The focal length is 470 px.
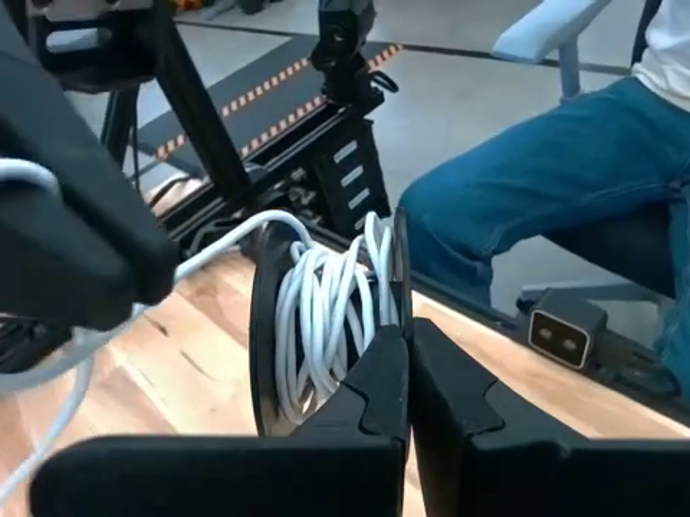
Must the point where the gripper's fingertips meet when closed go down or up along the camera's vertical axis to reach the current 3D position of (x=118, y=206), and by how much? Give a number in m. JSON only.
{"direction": "up", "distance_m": 0.027}

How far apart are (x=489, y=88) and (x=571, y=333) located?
2170 mm

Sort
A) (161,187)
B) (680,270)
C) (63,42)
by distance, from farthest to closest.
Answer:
(161,187) → (680,270) → (63,42)

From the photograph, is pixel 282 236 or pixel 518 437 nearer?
pixel 518 437

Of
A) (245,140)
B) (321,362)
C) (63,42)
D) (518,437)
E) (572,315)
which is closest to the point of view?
(518,437)

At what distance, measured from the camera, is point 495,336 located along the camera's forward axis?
379 millimetres

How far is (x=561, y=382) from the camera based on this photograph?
33.5 centimetres

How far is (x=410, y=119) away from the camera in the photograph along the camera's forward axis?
2.20m

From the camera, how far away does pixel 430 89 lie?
7.779 ft

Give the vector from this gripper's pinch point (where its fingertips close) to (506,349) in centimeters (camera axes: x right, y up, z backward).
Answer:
(11.5, -5.3, -25.9)

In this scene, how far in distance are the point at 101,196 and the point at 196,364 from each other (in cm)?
41.4

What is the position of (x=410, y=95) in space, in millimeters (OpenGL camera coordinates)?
(338, 839, -2387)

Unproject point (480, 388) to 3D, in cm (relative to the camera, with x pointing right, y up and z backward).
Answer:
(2.0, -1.9, -6.9)

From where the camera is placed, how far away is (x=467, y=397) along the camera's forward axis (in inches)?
2.62

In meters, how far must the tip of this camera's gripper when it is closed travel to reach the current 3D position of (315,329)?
0.02

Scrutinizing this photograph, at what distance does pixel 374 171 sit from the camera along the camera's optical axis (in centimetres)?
75.0

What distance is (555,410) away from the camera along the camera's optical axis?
0.32 meters

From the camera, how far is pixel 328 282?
0.386 ft

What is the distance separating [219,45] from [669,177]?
368.5 centimetres

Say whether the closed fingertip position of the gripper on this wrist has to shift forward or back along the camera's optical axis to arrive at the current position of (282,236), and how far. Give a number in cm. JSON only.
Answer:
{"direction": "forward", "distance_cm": 2.0}

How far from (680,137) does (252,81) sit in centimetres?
269.0

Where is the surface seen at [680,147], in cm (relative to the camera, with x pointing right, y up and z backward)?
(47.2, 15.7, -62.9)

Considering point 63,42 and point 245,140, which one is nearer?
point 63,42

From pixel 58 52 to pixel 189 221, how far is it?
18.61 inches

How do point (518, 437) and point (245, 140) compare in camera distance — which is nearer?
point (518, 437)

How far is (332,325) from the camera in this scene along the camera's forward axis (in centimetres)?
11.3

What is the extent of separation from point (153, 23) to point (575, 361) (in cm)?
32.3
